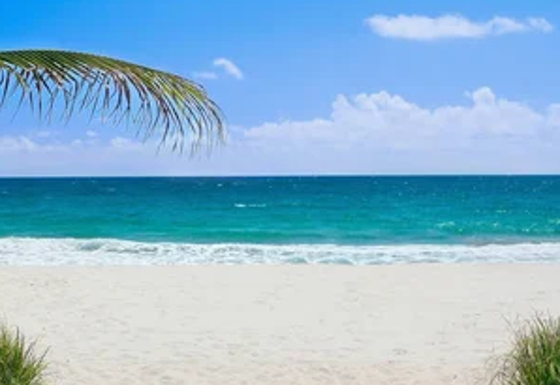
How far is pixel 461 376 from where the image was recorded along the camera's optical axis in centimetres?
811

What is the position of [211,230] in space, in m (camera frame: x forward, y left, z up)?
(34.85, 3.31, -1.80)

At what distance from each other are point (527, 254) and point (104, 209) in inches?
1205

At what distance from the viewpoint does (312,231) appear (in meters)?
33.0

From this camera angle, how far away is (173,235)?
104 ft

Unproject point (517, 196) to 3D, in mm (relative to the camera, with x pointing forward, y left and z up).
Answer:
(67392, -20370, -304)

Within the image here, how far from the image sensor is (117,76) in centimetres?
384

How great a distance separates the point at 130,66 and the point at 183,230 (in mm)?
31053

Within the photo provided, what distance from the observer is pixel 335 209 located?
48568 millimetres

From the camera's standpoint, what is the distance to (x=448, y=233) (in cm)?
3320

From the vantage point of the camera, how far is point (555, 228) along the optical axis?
36944 millimetres

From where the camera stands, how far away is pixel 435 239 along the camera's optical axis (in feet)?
102

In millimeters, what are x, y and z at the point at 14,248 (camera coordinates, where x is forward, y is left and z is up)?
(23532, 8861, -1897)

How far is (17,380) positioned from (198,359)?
11.0 feet

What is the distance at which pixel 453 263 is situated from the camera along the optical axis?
19729 mm
